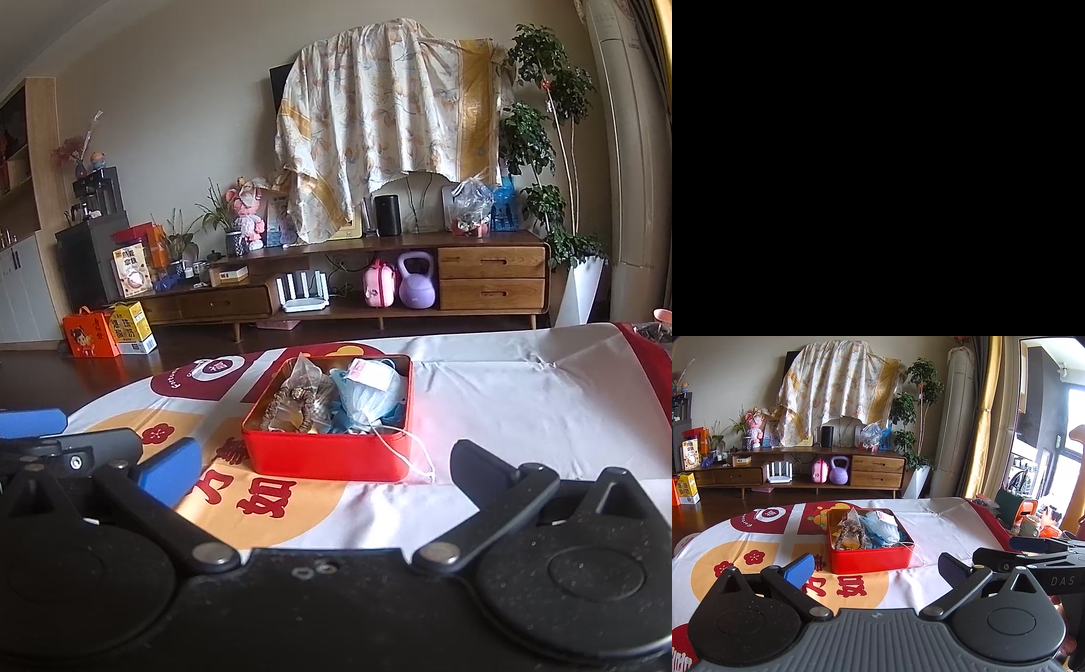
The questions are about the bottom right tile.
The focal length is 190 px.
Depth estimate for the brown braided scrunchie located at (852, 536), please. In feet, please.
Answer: 1.3
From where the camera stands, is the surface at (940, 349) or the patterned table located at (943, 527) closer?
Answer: patterned table located at (943, 527)
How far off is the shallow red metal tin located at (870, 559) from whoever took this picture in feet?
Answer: 1.2
